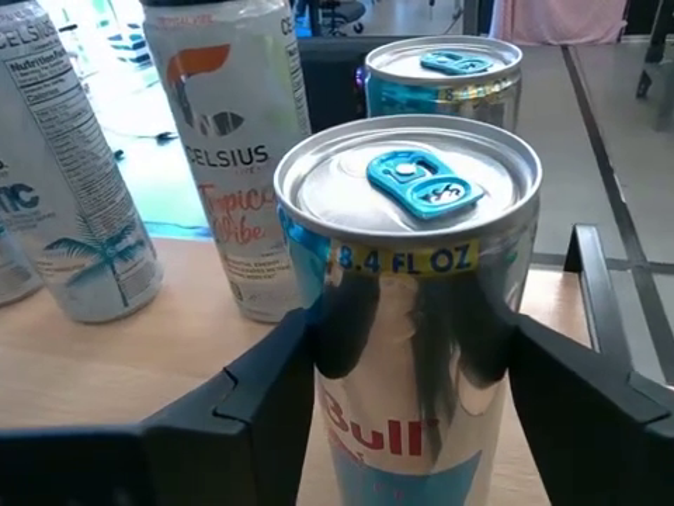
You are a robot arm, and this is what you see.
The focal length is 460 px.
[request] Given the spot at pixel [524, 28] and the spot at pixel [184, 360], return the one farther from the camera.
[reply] spot at pixel [524, 28]
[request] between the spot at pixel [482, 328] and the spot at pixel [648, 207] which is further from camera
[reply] spot at pixel [648, 207]
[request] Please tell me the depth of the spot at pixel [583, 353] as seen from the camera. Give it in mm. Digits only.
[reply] 79
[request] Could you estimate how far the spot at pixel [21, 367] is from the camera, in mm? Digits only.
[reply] 250
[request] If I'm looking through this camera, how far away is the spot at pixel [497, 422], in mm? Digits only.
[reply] 108
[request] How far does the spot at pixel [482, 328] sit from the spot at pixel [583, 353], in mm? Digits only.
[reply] 19
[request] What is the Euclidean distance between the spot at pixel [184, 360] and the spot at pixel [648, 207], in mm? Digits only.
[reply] 2340
